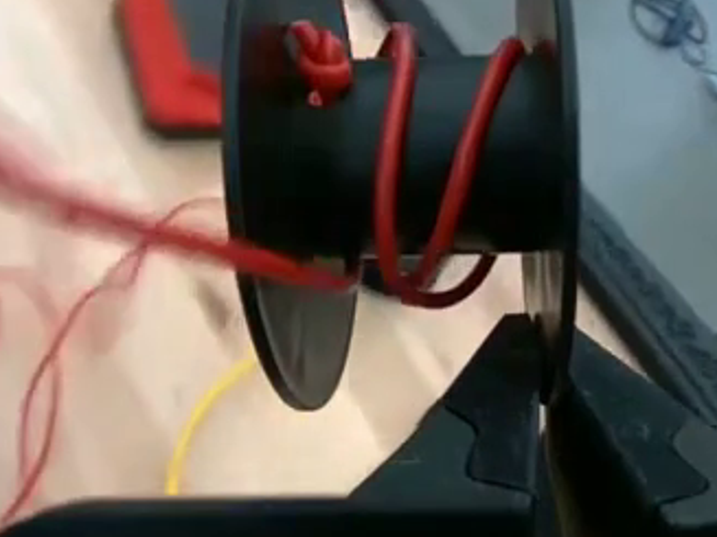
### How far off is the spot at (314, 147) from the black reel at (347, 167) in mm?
~6mm

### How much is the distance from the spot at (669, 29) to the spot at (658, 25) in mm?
~51mm

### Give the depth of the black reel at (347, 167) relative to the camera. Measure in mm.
~107mm

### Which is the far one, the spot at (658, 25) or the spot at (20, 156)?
the spot at (658, 25)

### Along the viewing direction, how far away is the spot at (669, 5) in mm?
~2520mm

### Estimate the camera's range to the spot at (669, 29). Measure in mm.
~2416mm

